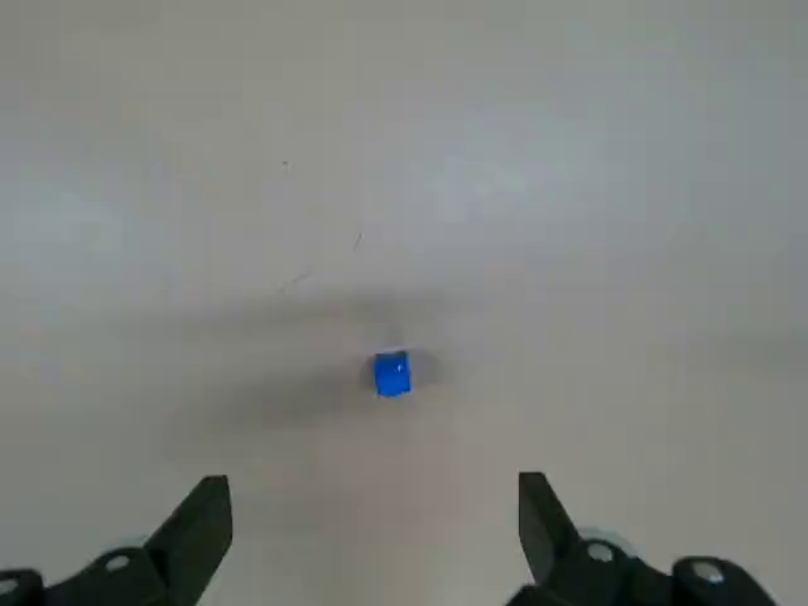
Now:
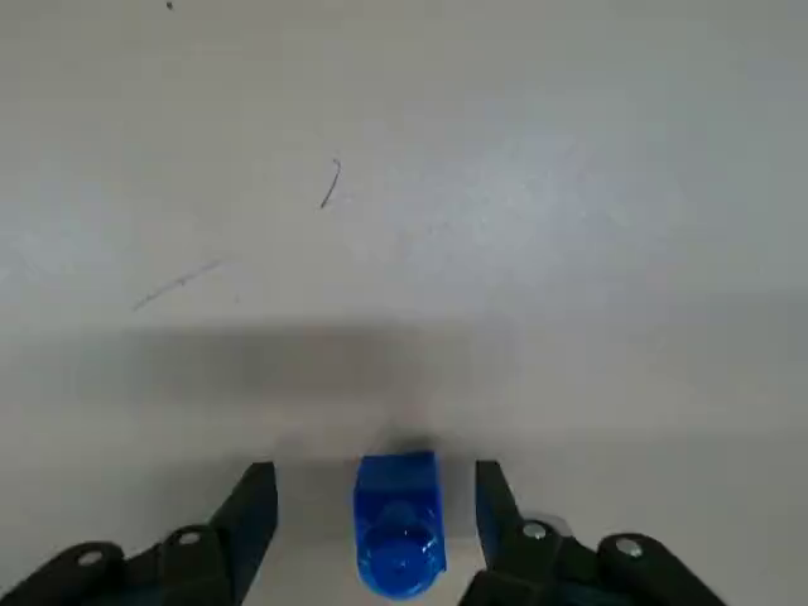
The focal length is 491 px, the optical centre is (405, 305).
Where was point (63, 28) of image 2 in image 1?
[237, 183]
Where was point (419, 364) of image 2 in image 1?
[397, 321]
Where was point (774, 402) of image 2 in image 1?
[552, 331]
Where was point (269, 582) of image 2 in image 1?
[337, 416]
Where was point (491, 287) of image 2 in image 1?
[426, 287]
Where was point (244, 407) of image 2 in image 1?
[323, 342]
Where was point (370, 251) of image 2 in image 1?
[373, 274]
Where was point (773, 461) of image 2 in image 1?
[552, 357]
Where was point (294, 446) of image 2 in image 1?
[345, 358]
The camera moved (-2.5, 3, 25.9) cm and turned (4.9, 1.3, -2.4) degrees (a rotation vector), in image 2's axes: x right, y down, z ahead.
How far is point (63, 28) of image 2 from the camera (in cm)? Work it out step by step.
Same point in image 1: (237, 183)
Lens distortion: small
With the camera's turn undone = (237, 183) rotated by (-4.9, -1.3, 2.4) degrees = (232, 219)
Parallax in y = 219 − 28 = 191 px
Pixels from centre = 219 − 305 = -86 px
Depth = (focal length × move down − pixels from centre × move ahead) / parallax = (491 × 3 − (-86) × 25.9) / 191 = (1473 − (-2227.4)) / 191 = 3700.4 / 191 = 19.4 cm
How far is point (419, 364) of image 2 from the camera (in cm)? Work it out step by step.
Same point in image 1: (397, 321)
Lens distortion: small
With the camera's turn undone = (397, 321) rotated by (-4.9, -1.3, 2.4) degrees = (384, 363)
Parallax in x = 384 − 419 = -35 px
Pixels from centre = 384 − 405 = -21 px
Depth = (focal length × move right − pixels from centre × move ahead) / parallax = (491 × (-2.5) − (-21) × 25.9) / (-35) = (-1227.5 − (-543.9)) / (-35) = -683.6 / (-35) = 19.5 cm
